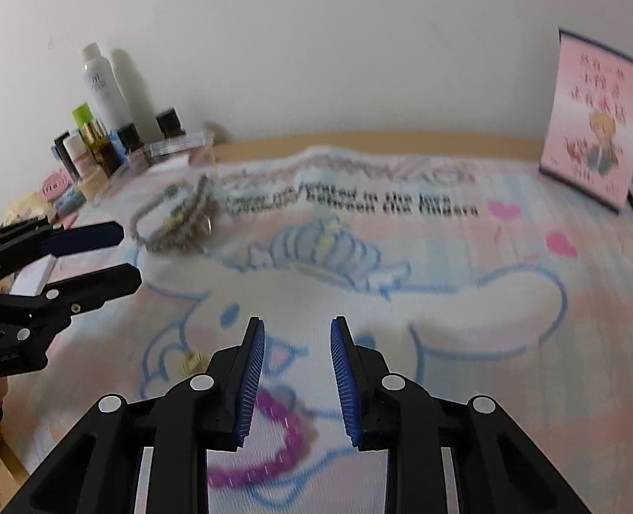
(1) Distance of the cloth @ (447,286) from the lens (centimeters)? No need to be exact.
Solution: 19 centimeters.
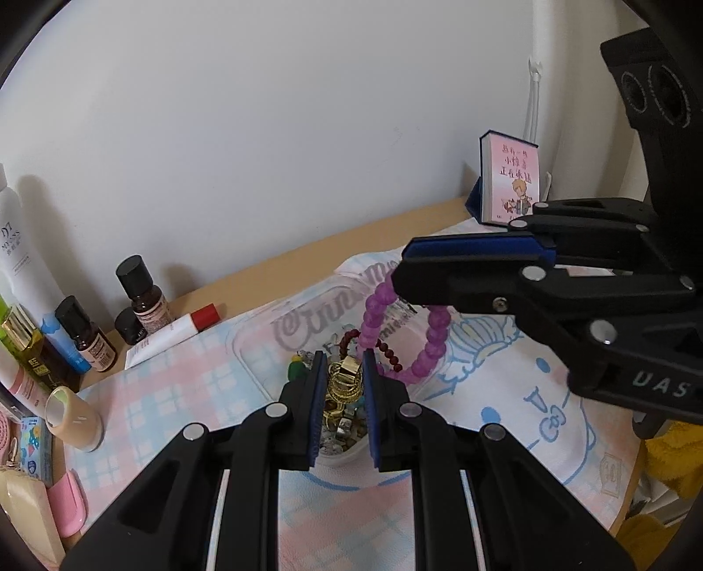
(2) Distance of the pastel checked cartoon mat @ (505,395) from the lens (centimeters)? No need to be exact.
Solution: 18 centimeters.
